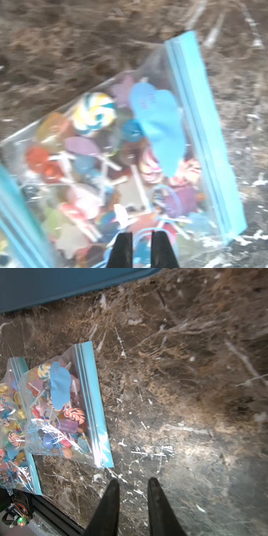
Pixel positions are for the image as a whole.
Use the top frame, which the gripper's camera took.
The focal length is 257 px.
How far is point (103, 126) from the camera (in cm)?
15.8
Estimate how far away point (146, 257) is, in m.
0.19
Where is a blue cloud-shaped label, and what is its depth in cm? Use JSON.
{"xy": [158, 126], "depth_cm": 16.0}
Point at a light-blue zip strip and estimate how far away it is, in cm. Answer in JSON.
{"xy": [207, 133], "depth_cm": 19.0}
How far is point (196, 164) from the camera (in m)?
0.19
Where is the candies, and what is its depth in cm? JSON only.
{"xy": [95, 113], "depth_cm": 15.6}
